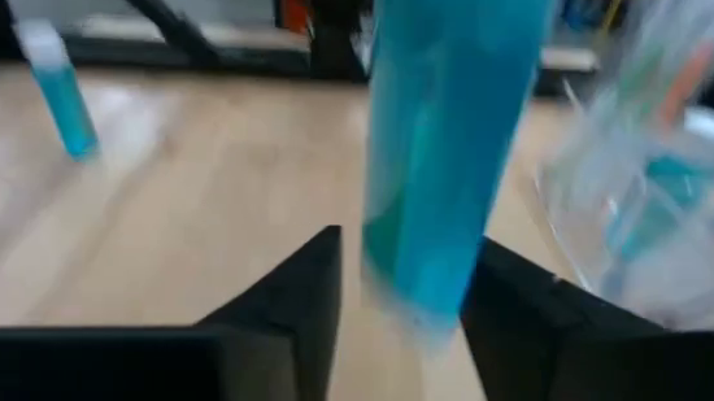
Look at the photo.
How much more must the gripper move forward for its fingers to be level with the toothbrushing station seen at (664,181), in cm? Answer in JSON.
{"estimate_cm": 11.8}
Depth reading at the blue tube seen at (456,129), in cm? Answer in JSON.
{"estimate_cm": 6.7}
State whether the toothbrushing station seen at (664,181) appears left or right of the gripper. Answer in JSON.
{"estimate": "right"}
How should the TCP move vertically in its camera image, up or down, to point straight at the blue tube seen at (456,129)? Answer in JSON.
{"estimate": "up"}
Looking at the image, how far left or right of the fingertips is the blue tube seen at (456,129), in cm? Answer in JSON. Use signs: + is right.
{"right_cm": 0.6}
